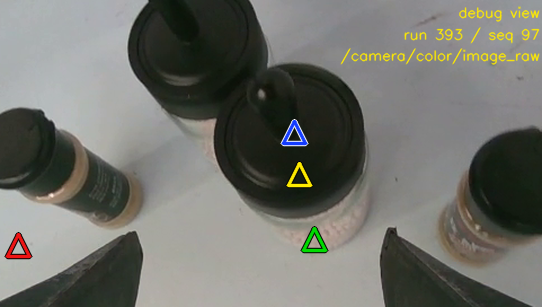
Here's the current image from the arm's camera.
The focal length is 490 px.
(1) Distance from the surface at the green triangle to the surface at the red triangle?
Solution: ~209 mm
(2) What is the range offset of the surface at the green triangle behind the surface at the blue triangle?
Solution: ~69 mm
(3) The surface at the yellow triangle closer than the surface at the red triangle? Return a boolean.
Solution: true
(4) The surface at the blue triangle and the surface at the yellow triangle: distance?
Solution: ~16 mm
